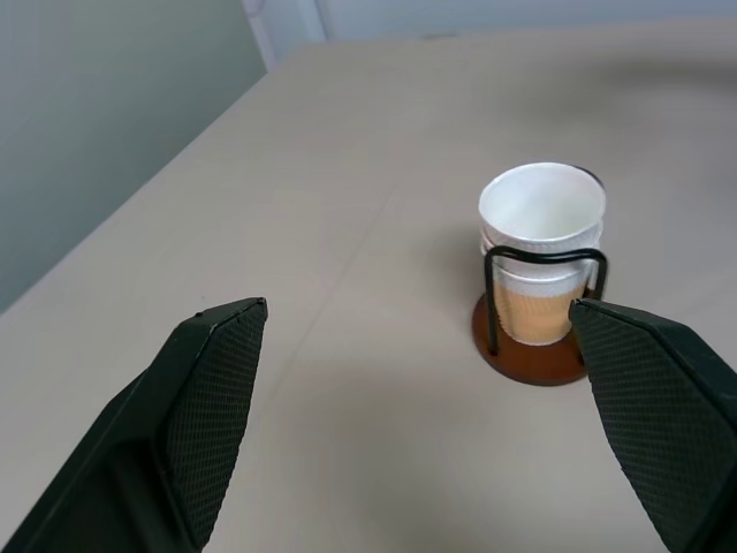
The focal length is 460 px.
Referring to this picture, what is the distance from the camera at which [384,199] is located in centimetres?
51.0

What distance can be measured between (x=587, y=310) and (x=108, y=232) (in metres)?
0.657

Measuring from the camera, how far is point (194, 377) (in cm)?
6.6

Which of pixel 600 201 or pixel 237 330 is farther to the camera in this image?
pixel 600 201

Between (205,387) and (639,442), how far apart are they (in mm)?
73

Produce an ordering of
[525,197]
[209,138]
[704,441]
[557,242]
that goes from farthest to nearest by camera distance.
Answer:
[209,138] → [525,197] → [557,242] → [704,441]

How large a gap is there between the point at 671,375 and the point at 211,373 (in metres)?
0.071

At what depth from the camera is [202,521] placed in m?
0.069

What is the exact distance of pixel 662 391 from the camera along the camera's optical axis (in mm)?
71

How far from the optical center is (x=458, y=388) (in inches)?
13.37

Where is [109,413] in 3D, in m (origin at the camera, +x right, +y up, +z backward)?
(-0.035, -0.018, -0.061)

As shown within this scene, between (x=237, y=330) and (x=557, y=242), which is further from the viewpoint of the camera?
(x=557, y=242)

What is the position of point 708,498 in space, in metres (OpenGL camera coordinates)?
(0.046, -0.030, -0.061)

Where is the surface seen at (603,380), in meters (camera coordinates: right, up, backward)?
(0.047, -0.020, -0.090)

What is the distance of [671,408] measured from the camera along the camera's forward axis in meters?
0.069

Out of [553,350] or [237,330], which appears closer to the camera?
[237,330]

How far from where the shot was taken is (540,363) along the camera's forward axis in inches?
12.87

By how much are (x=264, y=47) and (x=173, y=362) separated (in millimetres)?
1220

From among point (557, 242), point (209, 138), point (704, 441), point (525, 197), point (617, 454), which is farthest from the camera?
point (209, 138)

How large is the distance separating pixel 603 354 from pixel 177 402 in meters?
0.078

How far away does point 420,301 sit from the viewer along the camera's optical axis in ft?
1.318

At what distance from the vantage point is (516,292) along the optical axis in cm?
29.0
